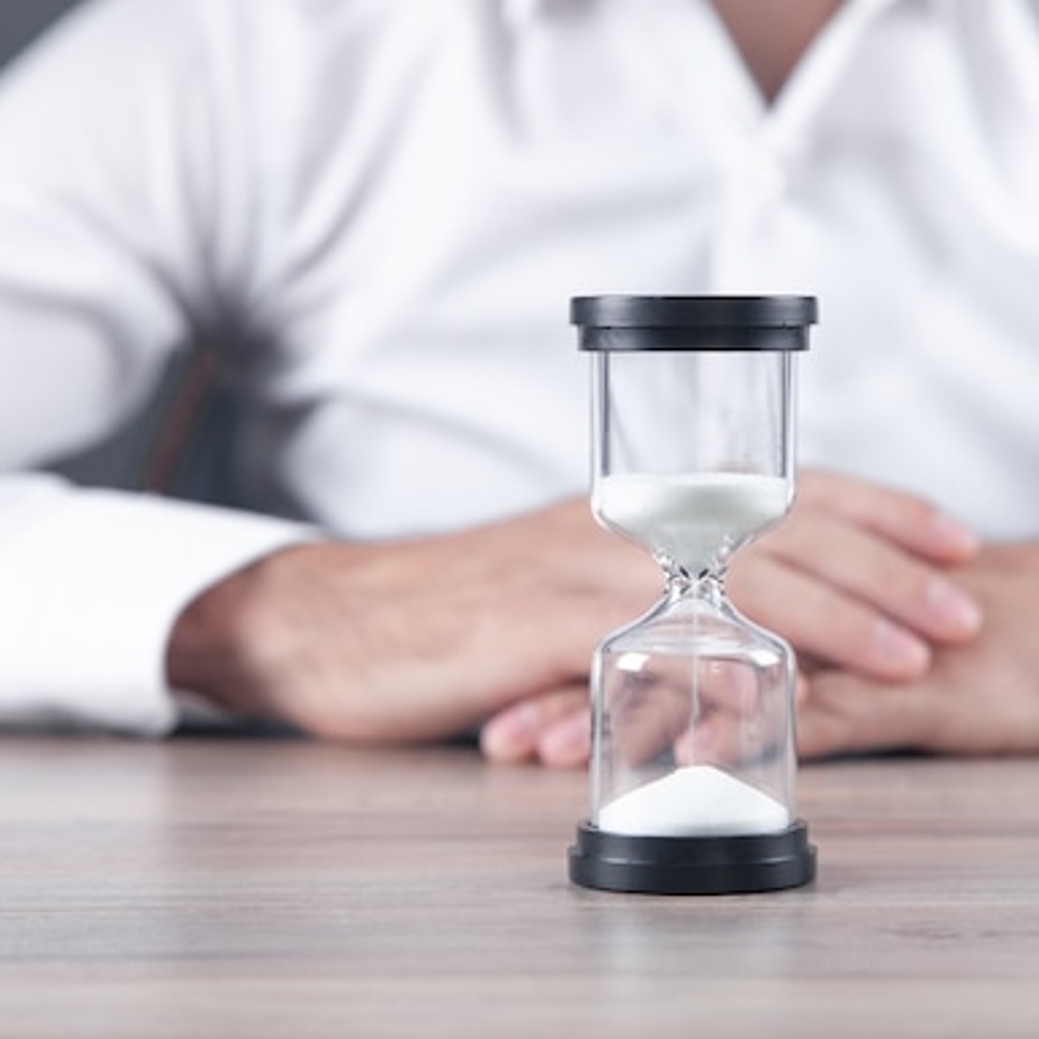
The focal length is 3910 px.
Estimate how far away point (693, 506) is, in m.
0.727
